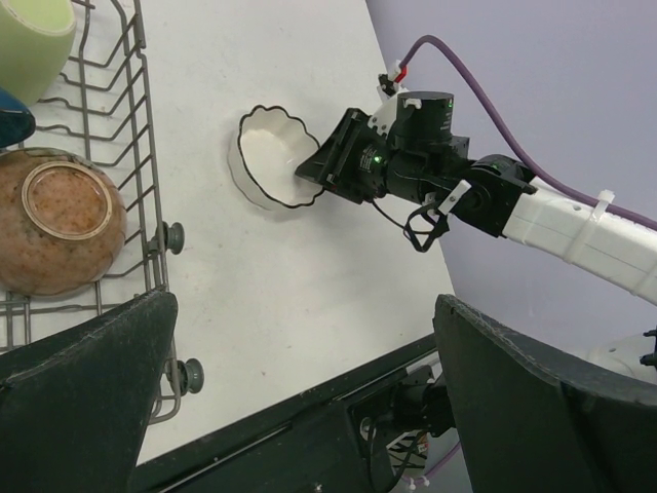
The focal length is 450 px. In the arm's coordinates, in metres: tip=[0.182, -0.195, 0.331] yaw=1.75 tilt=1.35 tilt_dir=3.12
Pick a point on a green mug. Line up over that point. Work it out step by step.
Green mug: at (4, 38)
Spot straight below the gripper: (52, 377)
Offset right in the image ≈ -0.105 m
Offset up in the image ≈ 0.227 m
Image right, in the arm's axes = (cos(yaw), sin(yaw)) = (cos(1.75), sin(1.75)) = (-0.178, 0.984)
Image up, in the arm's axes = (-sin(yaw), cos(yaw)) = (-0.984, -0.178)
Move = offset right × image right + offset up × image up = -0.105 × (-0.178, 0.984) + 0.227 × (-0.984, -0.178) = (-0.205, -0.144) m
Target = tip + move = (0.182, -0.195) + (-0.205, -0.144) = (-0.023, -0.339) m
Distance to move = √((-0.205)² + (-0.144)²) = 0.251 m
Lined up already (within 0.02 m)? 0.251 ≥ 0.02, so no
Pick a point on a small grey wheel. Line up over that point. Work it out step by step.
Small grey wheel: at (191, 372)
Spot straight below the gripper: (52, 377)
Offset right in the image ≈ 0.083 m
Offset up in the image ≈ 0.005 m
Image right, in the arm's axes = (cos(yaw), sin(yaw)) = (cos(1.75), sin(1.75)) = (-0.178, 0.984)
Image up, in the arm's axes = (-sin(yaw), cos(yaw)) = (-0.984, -0.178)
Move = offset right × image right + offset up × image up = 0.083 × (-0.178, 0.984) + 0.005 × (-0.984, -0.178) = (-0.020, 0.081) m
Target = tip + move = (0.182, -0.195) + (-0.020, 0.081) = (0.162, -0.114) m
Distance to move = √((-0.020)² + 0.081²) = 0.083 m
Lined up already (within 0.02 m)? 0.083 ≥ 0.02, so no
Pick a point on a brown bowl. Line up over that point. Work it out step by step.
Brown bowl: at (40, 215)
Spot straight below the gripper: (52, 377)
Offset right in the image ≈ -0.050 m
Offset up in the image ≈ 0.108 m
Image right, in the arm's axes = (cos(yaw), sin(yaw)) = (cos(1.75), sin(1.75)) = (-0.178, 0.984)
Image up, in the arm's axes = (-sin(yaw), cos(yaw)) = (-0.984, -0.178)
Move = offset right × image right + offset up × image up = -0.050 × (-0.178, 0.984) + 0.108 × (-0.984, -0.178) = (-0.097, -0.068) m
Target = tip + move = (0.182, -0.195) + (-0.097, -0.068) = (0.085, -0.263) m
Distance to move = √((-0.097)² + (-0.068)²) = 0.118 m
Lined up already (within 0.02 m)? 0.118 ≥ 0.02, so no
